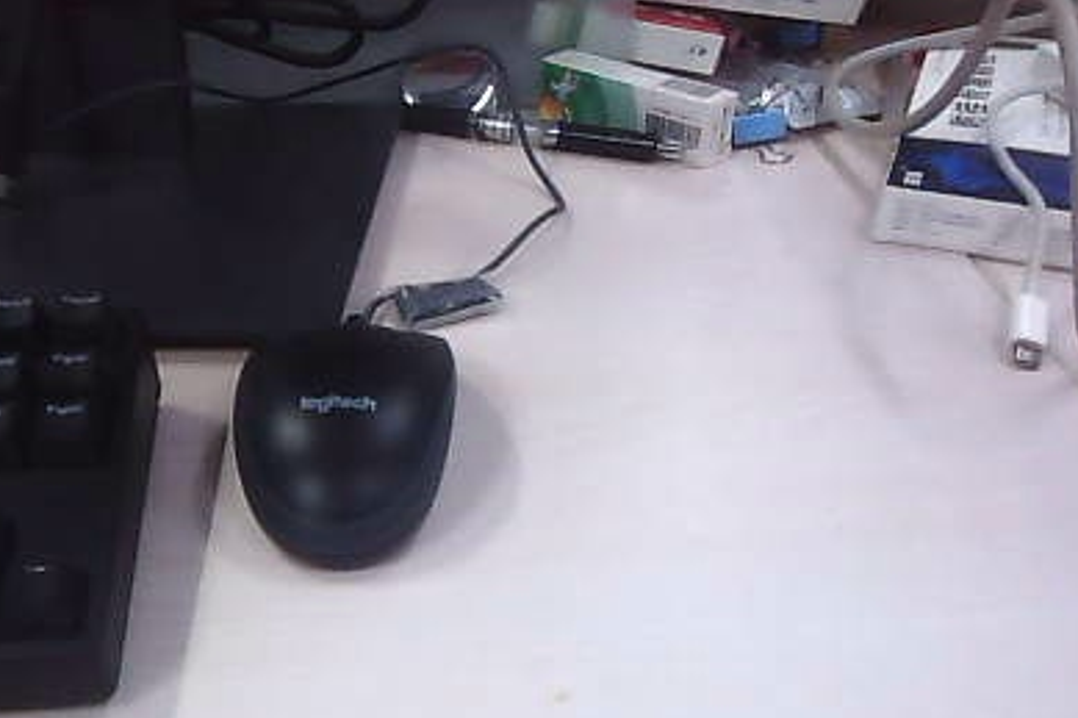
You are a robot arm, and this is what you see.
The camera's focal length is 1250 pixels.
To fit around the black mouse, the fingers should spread 6 centimetres.
